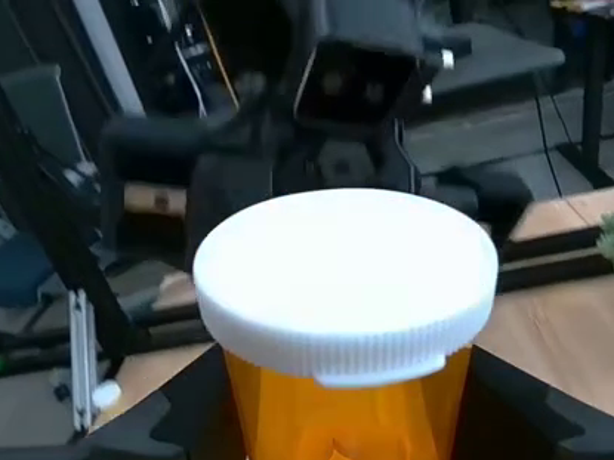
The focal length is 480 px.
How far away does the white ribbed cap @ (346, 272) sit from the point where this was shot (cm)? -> approximately 7.5cm
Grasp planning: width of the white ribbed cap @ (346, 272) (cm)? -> approximately 4.5cm
